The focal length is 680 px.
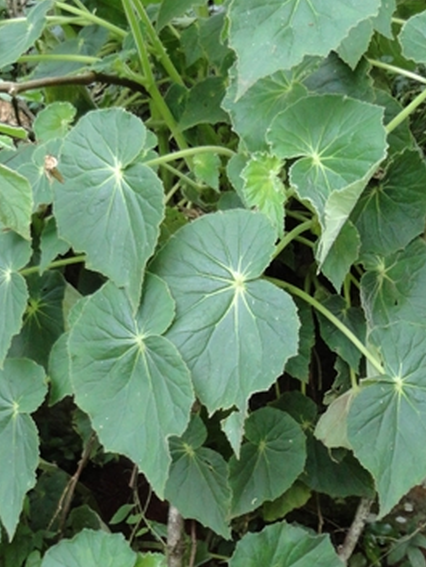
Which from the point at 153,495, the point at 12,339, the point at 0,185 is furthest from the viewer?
the point at 153,495

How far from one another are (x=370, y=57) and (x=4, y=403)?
73cm

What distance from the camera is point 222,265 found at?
0.82m

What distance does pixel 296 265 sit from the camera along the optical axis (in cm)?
108

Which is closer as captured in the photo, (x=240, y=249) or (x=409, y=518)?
(x=240, y=249)

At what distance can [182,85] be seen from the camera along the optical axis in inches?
41.1

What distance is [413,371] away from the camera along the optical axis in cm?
85

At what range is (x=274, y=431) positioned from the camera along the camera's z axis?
3.09 feet

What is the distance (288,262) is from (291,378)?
20 cm

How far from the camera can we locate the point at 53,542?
110cm

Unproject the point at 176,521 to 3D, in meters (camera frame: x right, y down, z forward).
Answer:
(-0.05, 0.34, 0.99)

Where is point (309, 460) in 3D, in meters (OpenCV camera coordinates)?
(0.14, 0.26, 1.02)

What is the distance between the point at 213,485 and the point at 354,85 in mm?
570

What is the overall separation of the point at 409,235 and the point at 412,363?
185 mm

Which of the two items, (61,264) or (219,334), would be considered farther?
(61,264)

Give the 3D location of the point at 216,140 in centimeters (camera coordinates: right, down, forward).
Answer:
(1, -23, 109)

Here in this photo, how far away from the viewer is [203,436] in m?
0.87

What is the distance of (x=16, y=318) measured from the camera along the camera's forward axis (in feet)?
2.90

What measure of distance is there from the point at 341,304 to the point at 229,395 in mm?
331

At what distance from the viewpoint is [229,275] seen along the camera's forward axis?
2.69 feet

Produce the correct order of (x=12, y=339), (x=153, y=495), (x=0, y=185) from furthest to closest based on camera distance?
(x=153, y=495)
(x=12, y=339)
(x=0, y=185)

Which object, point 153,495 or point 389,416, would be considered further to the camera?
point 153,495

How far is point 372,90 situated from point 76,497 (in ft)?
2.64
